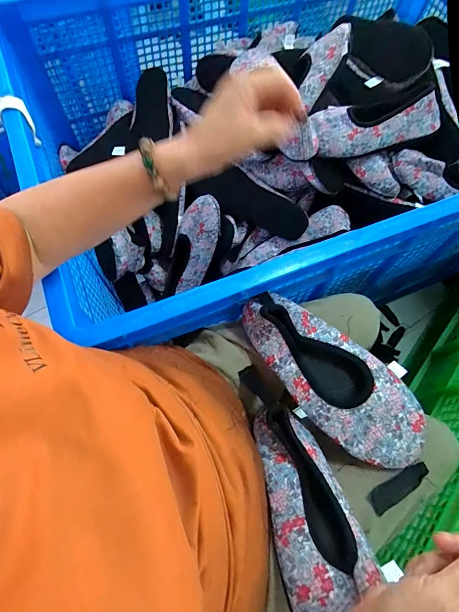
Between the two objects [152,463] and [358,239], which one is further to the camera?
[358,239]

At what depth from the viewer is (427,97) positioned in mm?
618

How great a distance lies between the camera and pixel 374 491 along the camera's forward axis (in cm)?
38.7

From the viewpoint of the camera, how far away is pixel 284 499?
36.7cm

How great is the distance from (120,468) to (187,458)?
0.065 m

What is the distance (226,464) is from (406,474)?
0.223 m

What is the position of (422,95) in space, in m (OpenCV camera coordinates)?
(0.352, -0.383, 0.615)

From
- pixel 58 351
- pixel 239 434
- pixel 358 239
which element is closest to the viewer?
pixel 58 351

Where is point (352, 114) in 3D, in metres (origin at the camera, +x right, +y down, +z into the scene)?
(0.224, -0.348, 0.615)

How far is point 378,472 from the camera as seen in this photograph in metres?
0.399

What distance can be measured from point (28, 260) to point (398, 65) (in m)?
0.924

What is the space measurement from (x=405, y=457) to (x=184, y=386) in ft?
0.868

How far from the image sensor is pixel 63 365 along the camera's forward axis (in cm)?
20.7

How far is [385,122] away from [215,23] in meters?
0.446

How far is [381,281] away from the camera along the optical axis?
27.37 inches

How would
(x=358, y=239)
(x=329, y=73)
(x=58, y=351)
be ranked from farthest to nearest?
(x=329, y=73) → (x=358, y=239) → (x=58, y=351)

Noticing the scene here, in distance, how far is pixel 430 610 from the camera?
21.5 cm

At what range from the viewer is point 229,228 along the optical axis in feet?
2.222

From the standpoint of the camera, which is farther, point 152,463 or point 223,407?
point 223,407

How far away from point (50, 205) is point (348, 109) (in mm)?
551

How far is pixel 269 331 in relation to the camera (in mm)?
428

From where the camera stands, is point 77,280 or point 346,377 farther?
point 77,280

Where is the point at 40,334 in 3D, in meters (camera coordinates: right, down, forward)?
(-0.121, 0.018, 0.217)
